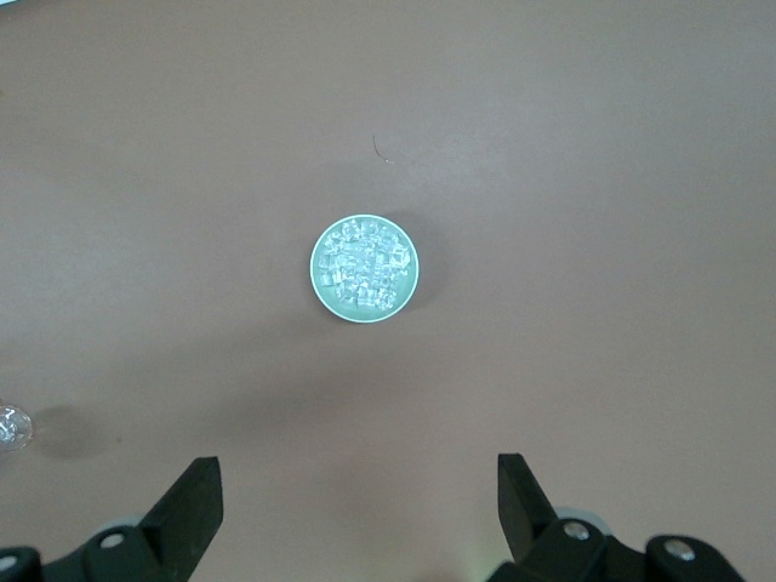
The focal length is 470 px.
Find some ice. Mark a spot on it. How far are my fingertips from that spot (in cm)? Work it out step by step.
Where the fingertips would meet: pixel (359, 463), depth ≈ 16.4 cm
Ice: pixel (364, 266), depth ≈ 59.8 cm
Ahead = object depth - fingertip depth = 59.8 - 16.4 = 43.4 cm
Right of the fingertips ≈ -2.3 cm
Down from the fingertips ≈ -9.4 cm
Total distance = √(ahead² + right² + down²) = √(43.4² + (-2.3)² + (-9.4)²) = 44.5 cm
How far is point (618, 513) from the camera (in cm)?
68.0
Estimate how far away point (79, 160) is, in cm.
61.3
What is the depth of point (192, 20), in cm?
58.6
